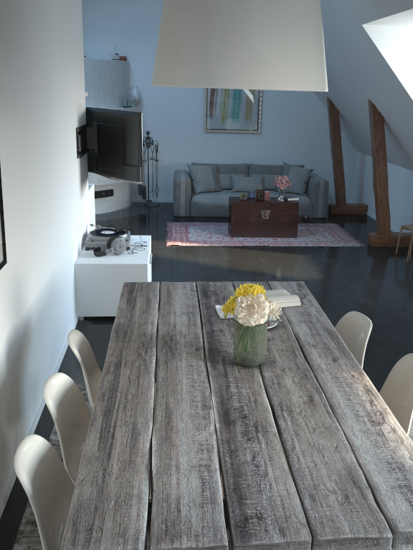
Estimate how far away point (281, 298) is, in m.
3.65
